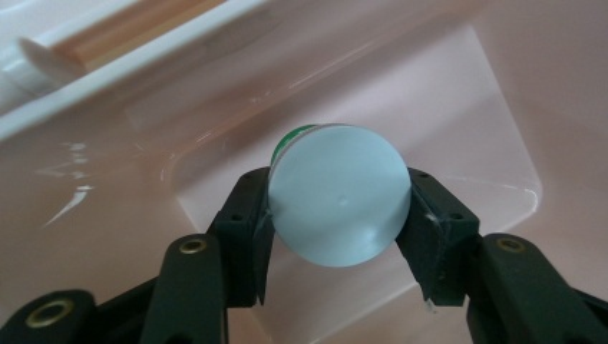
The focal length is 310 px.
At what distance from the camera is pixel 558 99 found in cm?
16.9

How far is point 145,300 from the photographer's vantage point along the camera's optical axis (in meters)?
0.07

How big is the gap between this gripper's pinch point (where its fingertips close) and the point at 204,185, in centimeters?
9.6

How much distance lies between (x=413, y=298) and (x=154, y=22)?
22.4 centimetres

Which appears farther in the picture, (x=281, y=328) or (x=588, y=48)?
(x=281, y=328)

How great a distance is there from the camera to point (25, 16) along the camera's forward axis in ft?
0.52

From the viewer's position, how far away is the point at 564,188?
192 mm

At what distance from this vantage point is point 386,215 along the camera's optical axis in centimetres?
8.5

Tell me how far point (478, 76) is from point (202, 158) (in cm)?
17.5

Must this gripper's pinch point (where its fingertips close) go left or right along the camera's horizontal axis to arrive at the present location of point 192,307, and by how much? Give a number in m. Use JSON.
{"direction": "left", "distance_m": 0.028}

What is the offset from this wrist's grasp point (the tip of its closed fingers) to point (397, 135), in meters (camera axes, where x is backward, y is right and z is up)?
(-0.078, 0.048, 0.030)

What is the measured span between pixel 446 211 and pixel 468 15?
0.546ft

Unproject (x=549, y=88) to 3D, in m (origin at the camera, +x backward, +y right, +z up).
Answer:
(-0.171, 0.136, 0.047)

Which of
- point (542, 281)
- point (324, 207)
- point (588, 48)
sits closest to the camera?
point (542, 281)

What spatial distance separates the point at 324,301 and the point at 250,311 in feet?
0.16

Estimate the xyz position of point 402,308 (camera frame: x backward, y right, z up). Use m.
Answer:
(-0.196, 0.062, -0.087)

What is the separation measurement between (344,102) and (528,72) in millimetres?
106

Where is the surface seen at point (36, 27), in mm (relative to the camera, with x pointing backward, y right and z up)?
(-161, -139, 75)

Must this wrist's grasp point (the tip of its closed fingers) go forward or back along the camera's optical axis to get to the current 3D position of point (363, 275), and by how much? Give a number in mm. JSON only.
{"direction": "forward", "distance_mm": 87}

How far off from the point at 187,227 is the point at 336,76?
12.3 centimetres

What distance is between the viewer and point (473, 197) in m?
0.20

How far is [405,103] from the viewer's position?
19.0 centimetres

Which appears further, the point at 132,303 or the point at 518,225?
the point at 518,225

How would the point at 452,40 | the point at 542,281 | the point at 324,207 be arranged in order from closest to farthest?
the point at 542,281 < the point at 324,207 < the point at 452,40

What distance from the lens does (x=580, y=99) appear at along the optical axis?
159 mm

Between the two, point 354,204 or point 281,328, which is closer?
point 354,204

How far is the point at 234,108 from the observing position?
17.7cm
